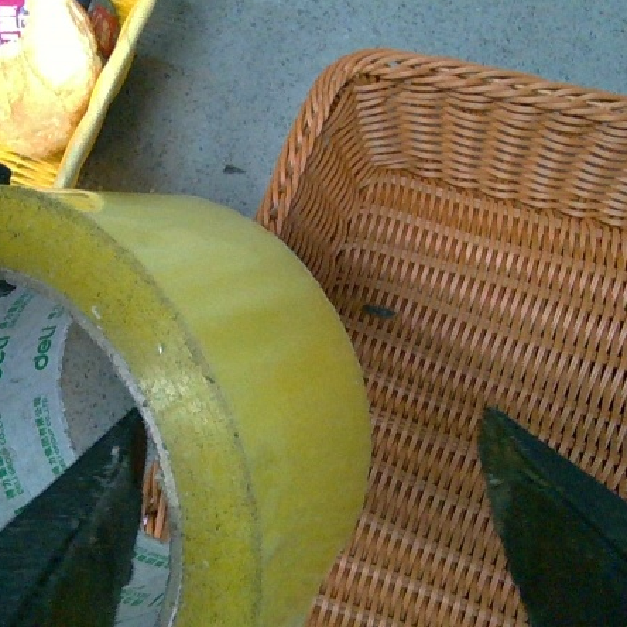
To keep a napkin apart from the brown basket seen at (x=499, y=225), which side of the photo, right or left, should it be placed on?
left
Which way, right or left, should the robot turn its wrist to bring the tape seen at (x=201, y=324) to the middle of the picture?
left
